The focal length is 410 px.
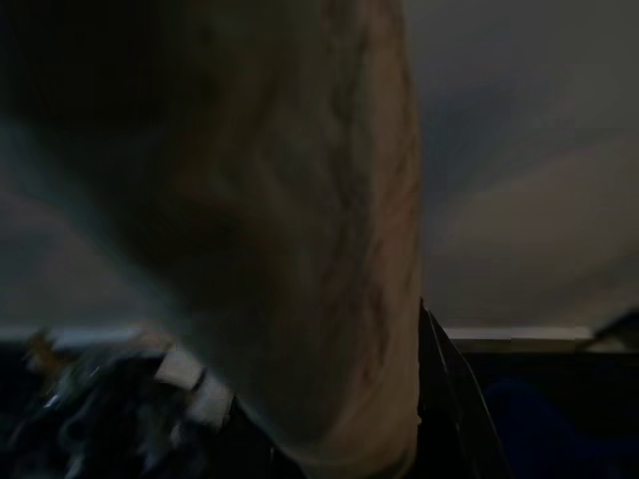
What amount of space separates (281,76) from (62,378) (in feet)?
2.420

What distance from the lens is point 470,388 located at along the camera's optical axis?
0.227ft

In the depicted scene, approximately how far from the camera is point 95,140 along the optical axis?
6.1 cm

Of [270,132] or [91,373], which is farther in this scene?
[91,373]

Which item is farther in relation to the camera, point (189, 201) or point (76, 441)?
point (76, 441)

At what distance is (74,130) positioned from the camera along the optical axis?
0.198ft

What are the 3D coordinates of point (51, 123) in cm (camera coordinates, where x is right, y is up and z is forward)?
(-4.0, 1.7, 6.0)

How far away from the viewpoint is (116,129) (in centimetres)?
6.1

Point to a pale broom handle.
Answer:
(330, 249)

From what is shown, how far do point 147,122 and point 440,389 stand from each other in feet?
0.208

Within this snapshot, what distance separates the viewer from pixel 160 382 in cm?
64.6

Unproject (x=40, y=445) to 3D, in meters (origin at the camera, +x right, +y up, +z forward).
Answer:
(-0.441, -0.324, 0.636)

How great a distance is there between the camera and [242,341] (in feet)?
0.217

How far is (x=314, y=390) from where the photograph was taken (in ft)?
0.212

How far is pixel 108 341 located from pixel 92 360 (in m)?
0.040

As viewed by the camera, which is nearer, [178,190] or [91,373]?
[178,190]

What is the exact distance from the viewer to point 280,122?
0.068 metres
